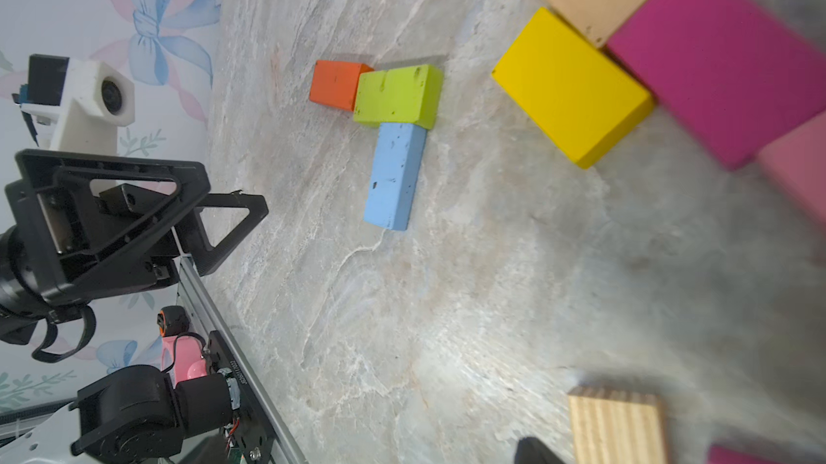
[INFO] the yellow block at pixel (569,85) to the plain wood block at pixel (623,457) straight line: 14 cm
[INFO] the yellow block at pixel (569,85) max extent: 6 cm
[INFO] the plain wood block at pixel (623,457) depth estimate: 13 cm
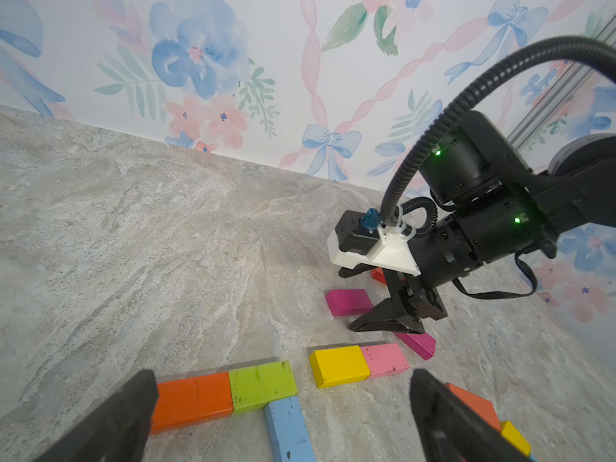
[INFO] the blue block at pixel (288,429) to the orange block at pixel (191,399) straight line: 8 cm
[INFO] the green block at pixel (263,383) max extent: 6 cm
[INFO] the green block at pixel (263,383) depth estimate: 23 cm
